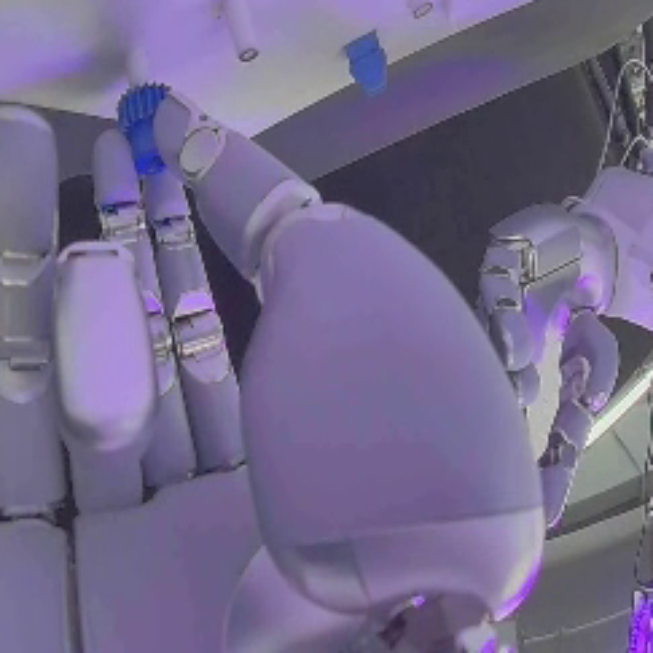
1. For this image, is the point at x=533, y=33 less than 50 centimetres away from the camera? True or false?
True
2. Need to know the nearer one: the point at x=530, y=9 or the point at x=428, y=92. Answer in a sentence.
The point at x=530, y=9 is closer.
3. Compare the depth of the point at x=259, y=9 and the point at x=9, y=60. Which is farther? Answer in a sentence.
The point at x=259, y=9 is further away.
